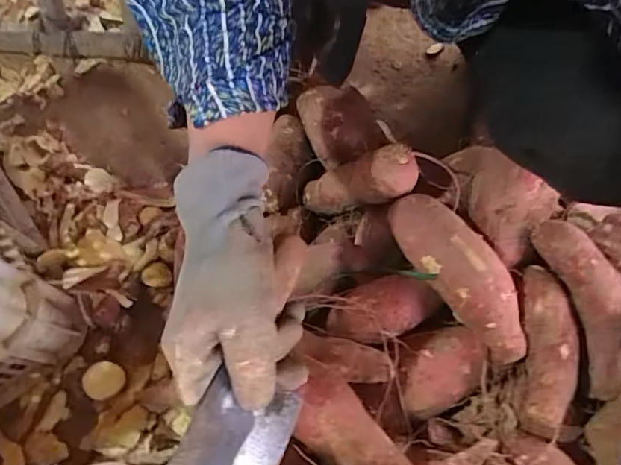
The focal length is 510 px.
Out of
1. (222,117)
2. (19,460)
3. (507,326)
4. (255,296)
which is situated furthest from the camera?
(19,460)

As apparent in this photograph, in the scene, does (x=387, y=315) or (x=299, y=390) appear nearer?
(x=299, y=390)

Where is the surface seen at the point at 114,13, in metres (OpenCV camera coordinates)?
(-0.265, -0.298, 0.718)

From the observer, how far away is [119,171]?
2.061 feet

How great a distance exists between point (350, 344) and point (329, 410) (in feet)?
0.217

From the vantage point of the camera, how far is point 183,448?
0.973 ft

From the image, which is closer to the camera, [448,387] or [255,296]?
[255,296]

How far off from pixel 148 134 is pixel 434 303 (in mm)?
412

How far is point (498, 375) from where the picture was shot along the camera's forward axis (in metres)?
0.406

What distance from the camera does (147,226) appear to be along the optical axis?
587 mm

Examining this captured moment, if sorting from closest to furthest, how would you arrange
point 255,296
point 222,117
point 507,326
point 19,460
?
point 255,296 < point 222,117 < point 507,326 < point 19,460

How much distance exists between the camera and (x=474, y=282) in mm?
387

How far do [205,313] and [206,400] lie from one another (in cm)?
5.5

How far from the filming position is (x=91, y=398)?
0.535 m

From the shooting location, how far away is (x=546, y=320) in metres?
0.387

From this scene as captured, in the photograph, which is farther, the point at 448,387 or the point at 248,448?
the point at 448,387

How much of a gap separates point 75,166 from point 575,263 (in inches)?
21.70

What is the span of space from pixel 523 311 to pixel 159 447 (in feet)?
1.150

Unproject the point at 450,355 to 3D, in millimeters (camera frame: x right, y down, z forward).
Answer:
(113, 99, 405)

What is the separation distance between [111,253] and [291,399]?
0.319 m

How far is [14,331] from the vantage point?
1.517 ft

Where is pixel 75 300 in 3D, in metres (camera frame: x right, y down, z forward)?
(-0.243, 0.071, 0.553)

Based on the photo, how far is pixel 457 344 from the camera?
407mm
